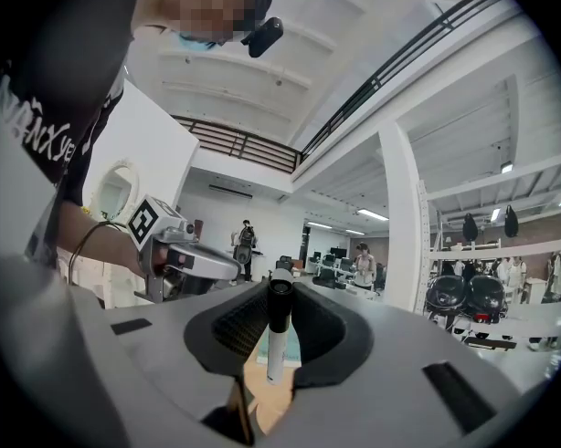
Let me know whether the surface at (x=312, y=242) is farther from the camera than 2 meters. yes
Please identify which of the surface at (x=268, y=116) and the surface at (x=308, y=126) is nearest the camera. surface at (x=308, y=126)
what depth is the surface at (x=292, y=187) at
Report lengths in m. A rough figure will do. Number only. 3.3
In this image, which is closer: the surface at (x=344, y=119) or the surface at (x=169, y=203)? surface at (x=169, y=203)
